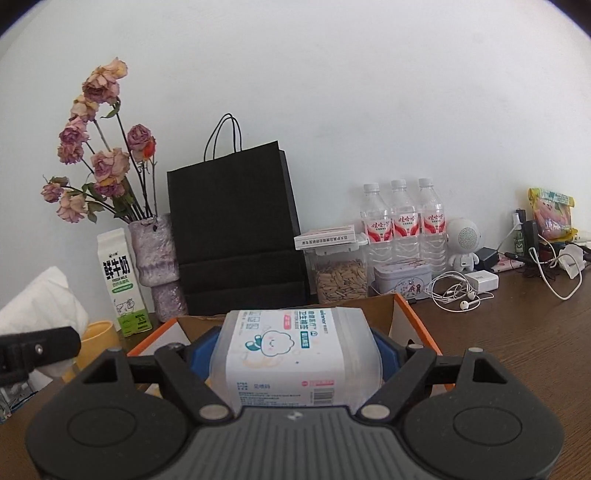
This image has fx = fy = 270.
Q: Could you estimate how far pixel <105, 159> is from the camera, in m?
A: Roughly 0.391 m.
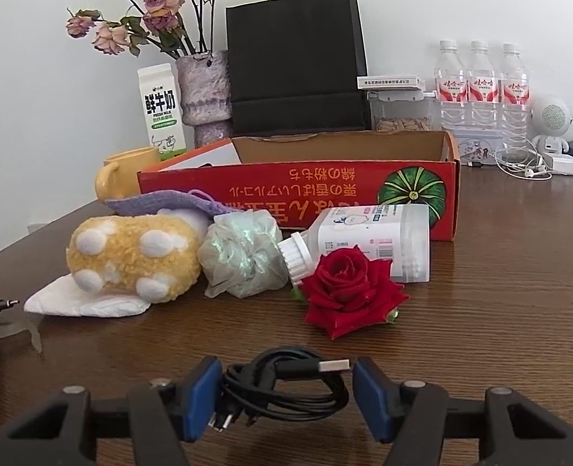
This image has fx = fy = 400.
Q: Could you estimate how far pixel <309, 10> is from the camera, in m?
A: Roughly 0.637 m.
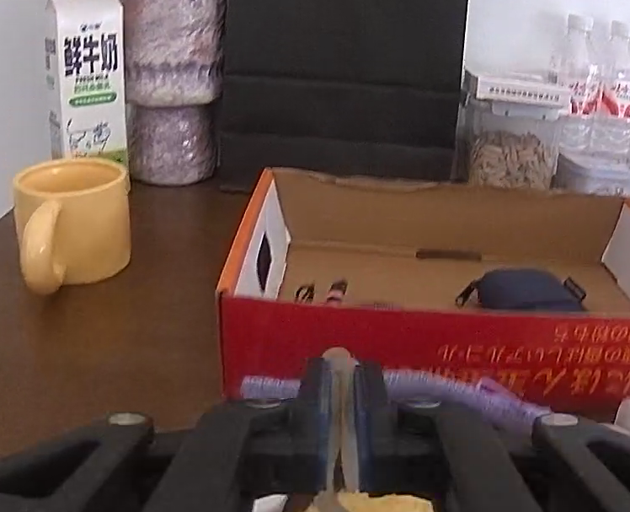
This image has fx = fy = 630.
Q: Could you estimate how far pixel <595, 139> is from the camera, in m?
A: Roughly 0.710 m.
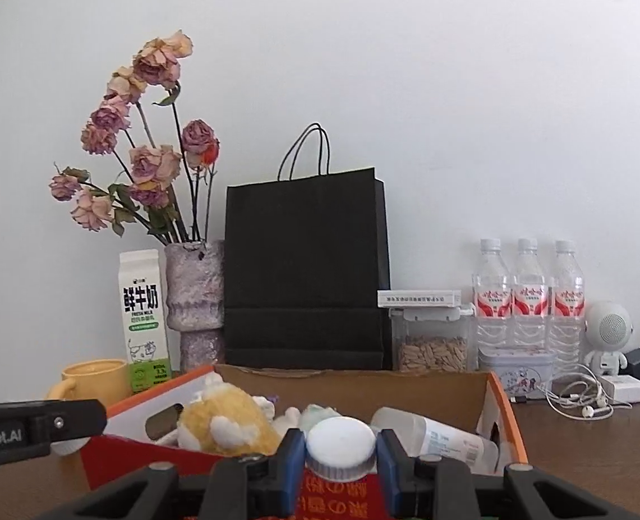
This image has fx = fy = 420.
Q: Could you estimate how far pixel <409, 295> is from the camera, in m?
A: Roughly 0.512 m.
